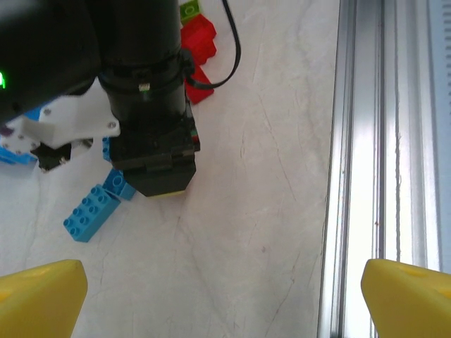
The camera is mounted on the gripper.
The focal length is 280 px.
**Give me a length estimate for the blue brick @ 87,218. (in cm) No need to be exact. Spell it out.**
Six centimetres

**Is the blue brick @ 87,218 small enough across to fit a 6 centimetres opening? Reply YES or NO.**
YES

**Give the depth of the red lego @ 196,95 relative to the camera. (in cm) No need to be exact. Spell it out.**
Thirty-four centimetres

